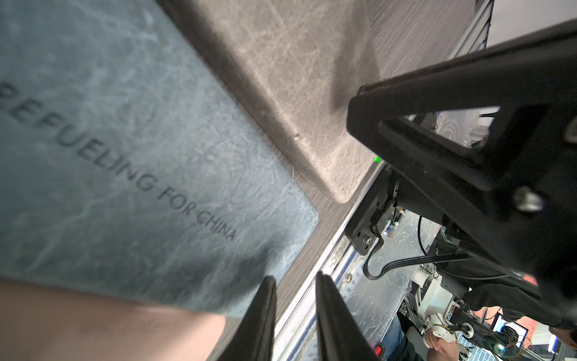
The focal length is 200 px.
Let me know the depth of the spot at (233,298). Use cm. 9.0 cm.
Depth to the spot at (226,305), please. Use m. The spot at (226,305) sits about 0.088 m away.
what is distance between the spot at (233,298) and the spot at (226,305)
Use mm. It's about 4 mm.
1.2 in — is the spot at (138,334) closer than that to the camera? no
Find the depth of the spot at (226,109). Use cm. I'd say 6.2 cm.
